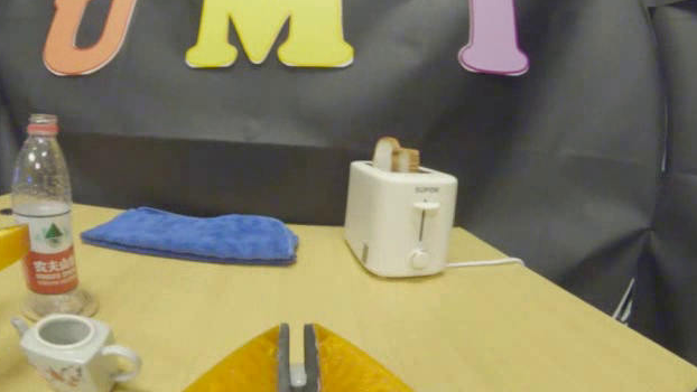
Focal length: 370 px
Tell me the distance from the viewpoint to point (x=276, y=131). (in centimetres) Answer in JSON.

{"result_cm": 74}

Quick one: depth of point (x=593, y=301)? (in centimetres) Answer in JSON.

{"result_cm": 69}

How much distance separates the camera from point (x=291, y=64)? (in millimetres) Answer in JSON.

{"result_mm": 708}

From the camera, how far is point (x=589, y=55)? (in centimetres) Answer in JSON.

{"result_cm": 60}

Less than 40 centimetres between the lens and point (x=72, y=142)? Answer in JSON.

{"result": false}

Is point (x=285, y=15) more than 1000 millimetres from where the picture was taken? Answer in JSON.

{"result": false}

